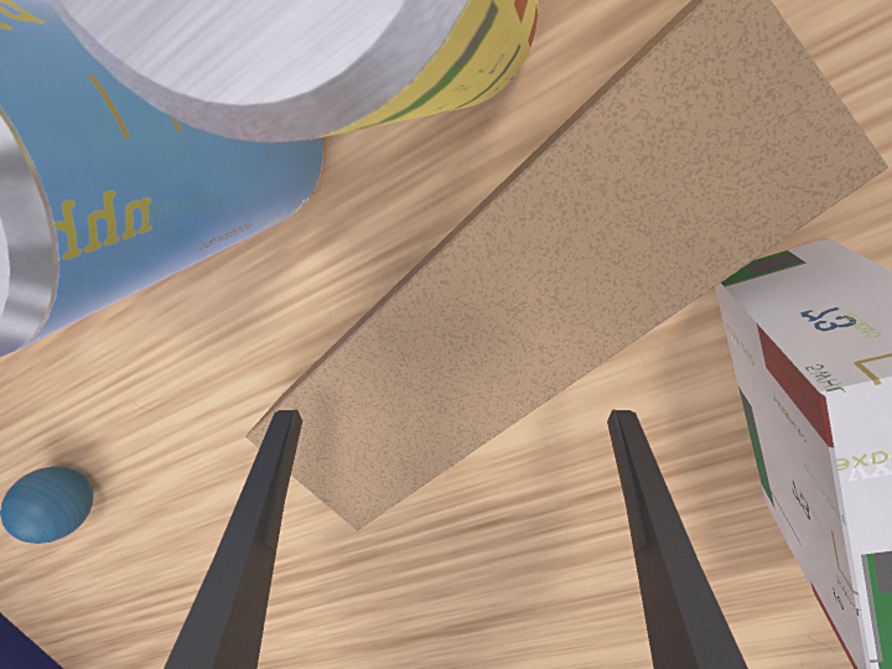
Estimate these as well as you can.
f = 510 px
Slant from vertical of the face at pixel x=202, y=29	90 degrees
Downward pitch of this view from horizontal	63 degrees
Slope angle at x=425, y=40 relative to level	45 degrees
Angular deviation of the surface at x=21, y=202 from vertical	45 degrees
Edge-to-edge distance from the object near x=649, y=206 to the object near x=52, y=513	14cm
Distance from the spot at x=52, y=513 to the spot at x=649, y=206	31cm
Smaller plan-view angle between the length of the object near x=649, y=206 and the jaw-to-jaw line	45 degrees
